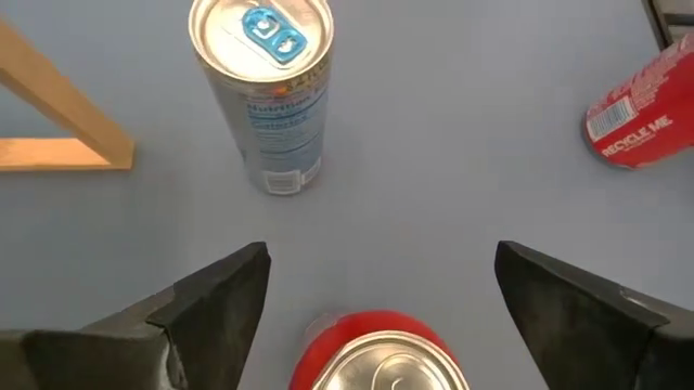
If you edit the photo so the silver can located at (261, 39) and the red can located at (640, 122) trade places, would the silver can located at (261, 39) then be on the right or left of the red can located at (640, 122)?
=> right
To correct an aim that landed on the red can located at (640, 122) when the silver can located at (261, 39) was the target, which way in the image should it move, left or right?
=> left
